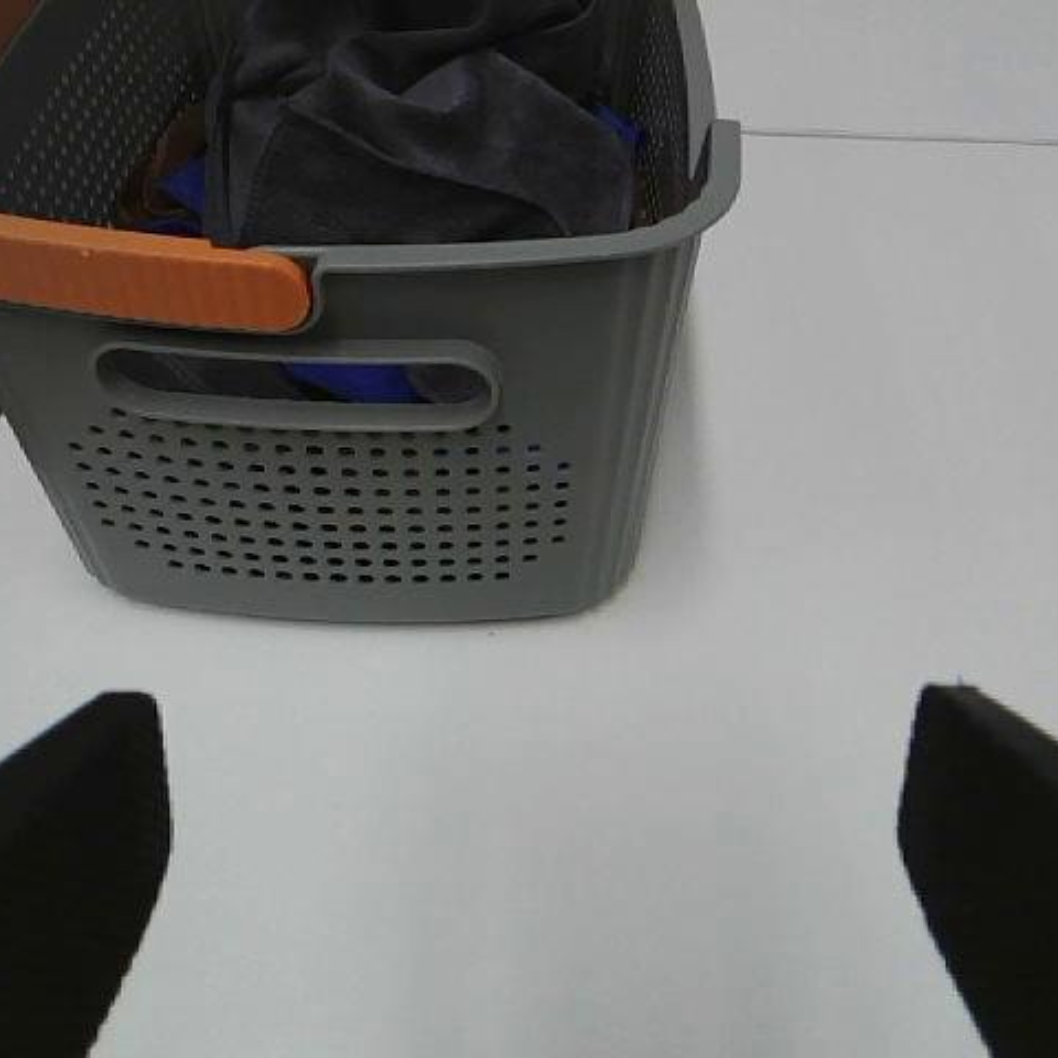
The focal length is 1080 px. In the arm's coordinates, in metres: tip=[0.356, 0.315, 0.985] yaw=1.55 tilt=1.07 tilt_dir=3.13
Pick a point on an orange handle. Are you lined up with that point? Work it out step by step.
Orange handle: at (58, 245)
Going straight down, the gripper lands: below the image
Offset right in the image ≈ -0.124 m
Offset up in the image ≈ 0.177 m
Image right, in the arm's axes = (cos(yaw), sin(yaw)) = (cos(1.55), sin(1.55)) = (0.021, 1.000)
Image up, in the arm's axes = (-sin(yaw), cos(yaw)) = (-1.000, 0.021)
Move = offset right × image right + offset up × image up = -0.124 × (0.021, 1.000) + 0.177 × (-1.000, 0.021) = (-0.180, -0.120) m
Target = tip + move = (0.356, 0.315) + (-0.180, -0.120) = (0.176, 0.195) m
Length of the move = √((-0.180)² + (-0.120)²) = 0.216 m
Lined up (within 0.02 m)? 0.216 ≥ 0.02, so no
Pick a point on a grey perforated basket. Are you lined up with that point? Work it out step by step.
Grey perforated basket: at (366, 488)
Going straight down, the gripper lands: below the image
Offset right in the image ≈ -0.055 m
Offset up in the image ≈ 0.181 m
Image right, in the arm's axes = (cos(yaw), sin(yaw)) = (cos(1.55), sin(1.55)) = (0.021, 1.000)
Image up, in the arm's axes = (-sin(yaw), cos(yaw)) = (-1.000, 0.021)
Move = offset right × image right + offset up × image up = -0.055 × (0.021, 1.000) + 0.181 × (-1.000, 0.021) = (-0.182, -0.051) m
Target = tip + move = (0.356, 0.315) + (-0.182, -0.051) = (0.174, 0.264) m
Length of the move = √((-0.182)² + (-0.051)²) = 0.189 m
Lined up (within 0.02 m)? 0.189 ≥ 0.02, so no
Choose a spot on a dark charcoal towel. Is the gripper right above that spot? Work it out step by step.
Dark charcoal towel: at (419, 133)
Going straight down, the gripper lands: below the image
Offset right in the image ≈ -0.052 m
Offset up in the image ≈ 0.397 m
Image right, in the arm's axes = (cos(yaw), sin(yaw)) = (cos(1.55), sin(1.55)) = (0.021, 1.000)
Image up, in the arm's axes = (-sin(yaw), cos(yaw)) = (-1.000, 0.021)
Move = offset right × image right + offset up × image up = -0.052 × (0.021, 1.000) + 0.397 × (-1.000, 0.021) = (-0.398, -0.044) m
Target = tip + move = (0.356, 0.315) + (-0.398, -0.044) = (-0.042, 0.271) m
Length of the move = √((-0.398)² + (-0.044)²) = 0.400 m
Lined up (within 0.02 m)? 0.400 ≥ 0.02, so no
